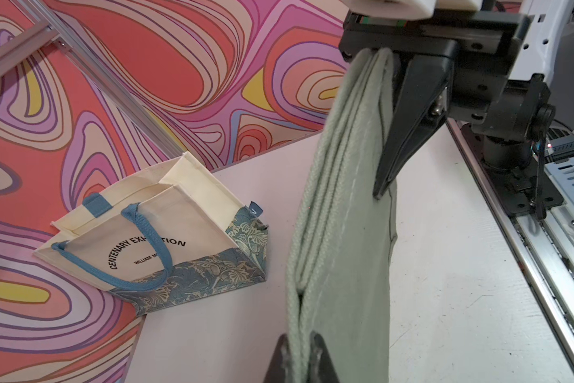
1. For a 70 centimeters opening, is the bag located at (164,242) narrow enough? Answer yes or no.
Yes
